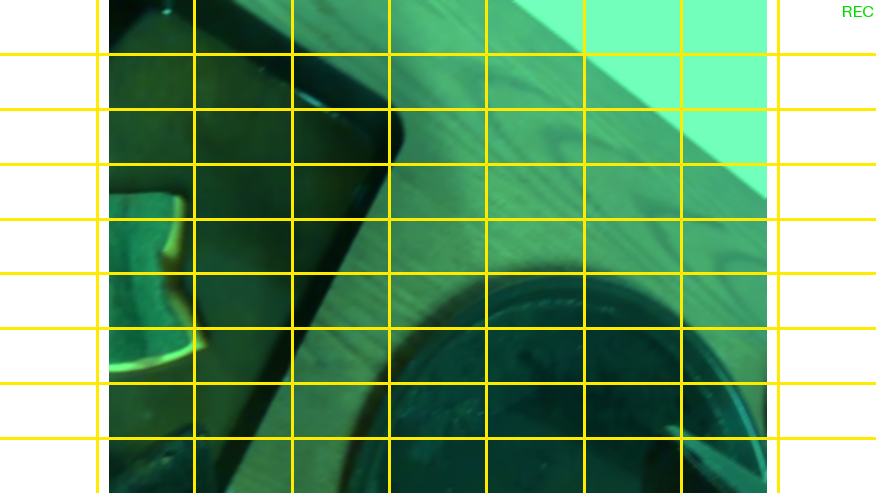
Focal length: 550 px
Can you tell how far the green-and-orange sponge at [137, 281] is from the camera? 27.8 cm
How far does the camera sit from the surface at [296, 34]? 38.9 cm
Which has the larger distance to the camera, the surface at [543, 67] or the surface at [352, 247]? the surface at [543, 67]
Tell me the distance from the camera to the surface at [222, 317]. 31.8 cm
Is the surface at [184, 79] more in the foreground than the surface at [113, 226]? nope
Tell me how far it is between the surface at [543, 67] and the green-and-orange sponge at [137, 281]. 36.0 cm
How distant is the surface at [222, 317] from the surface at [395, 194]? 14.3 cm
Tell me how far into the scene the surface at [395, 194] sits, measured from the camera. 39.0 cm
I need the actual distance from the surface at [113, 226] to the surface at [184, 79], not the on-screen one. 11.5 cm
